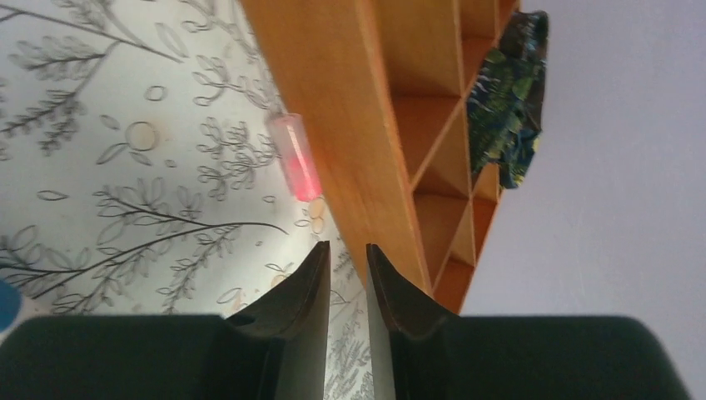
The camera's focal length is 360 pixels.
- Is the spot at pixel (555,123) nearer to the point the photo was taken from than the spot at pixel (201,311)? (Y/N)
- N.
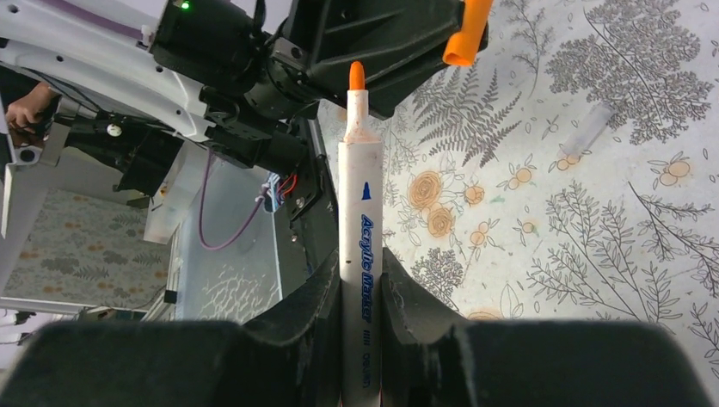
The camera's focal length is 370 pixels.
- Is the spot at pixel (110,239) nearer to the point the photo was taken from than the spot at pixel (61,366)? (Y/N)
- N.
